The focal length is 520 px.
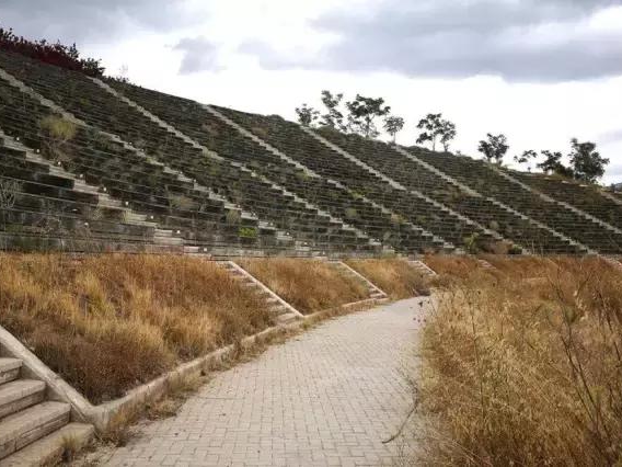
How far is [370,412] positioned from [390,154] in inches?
1518

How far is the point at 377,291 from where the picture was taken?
62.0 ft

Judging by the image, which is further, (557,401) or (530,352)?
(530,352)

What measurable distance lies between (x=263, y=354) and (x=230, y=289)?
229 centimetres

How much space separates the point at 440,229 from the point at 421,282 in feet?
30.8

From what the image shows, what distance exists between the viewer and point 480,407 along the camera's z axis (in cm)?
396

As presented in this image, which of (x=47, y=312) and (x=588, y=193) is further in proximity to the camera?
(x=588, y=193)

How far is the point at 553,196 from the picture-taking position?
141 feet

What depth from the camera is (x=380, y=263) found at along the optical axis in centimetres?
2142

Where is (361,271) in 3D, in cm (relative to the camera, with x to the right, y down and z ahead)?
(198, 147, 2017)

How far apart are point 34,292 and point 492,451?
5.85 m

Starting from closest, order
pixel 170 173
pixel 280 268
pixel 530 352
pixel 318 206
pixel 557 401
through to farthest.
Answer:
pixel 557 401, pixel 530 352, pixel 280 268, pixel 170 173, pixel 318 206

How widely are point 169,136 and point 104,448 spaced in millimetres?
22581

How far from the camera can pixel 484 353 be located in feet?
17.0

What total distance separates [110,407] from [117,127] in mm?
19787

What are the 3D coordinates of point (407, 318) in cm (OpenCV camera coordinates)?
(263, 231, 1412)

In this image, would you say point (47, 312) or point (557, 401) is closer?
point (557, 401)

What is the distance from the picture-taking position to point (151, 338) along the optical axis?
694 cm

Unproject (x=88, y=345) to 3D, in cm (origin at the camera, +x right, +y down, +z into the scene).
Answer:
(-261, 132, 603)

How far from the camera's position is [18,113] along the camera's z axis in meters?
17.1

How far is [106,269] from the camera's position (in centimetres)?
903

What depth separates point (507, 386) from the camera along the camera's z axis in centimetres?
436

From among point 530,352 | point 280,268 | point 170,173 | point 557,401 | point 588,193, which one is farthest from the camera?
point 588,193
